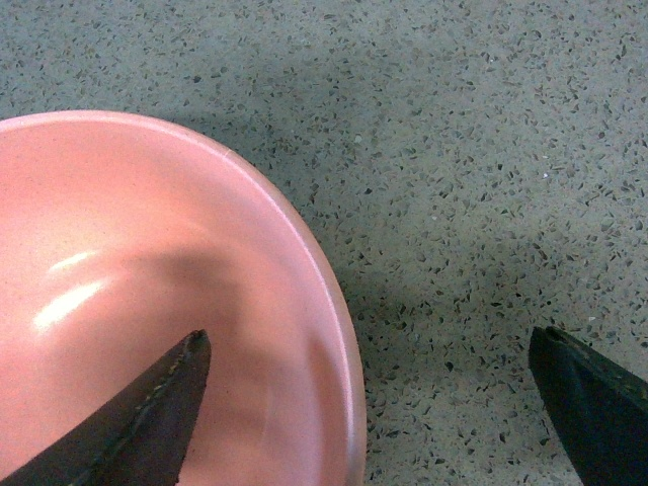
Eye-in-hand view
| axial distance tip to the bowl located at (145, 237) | 38 millimeters |
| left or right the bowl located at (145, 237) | Left |
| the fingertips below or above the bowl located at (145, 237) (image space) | Below |
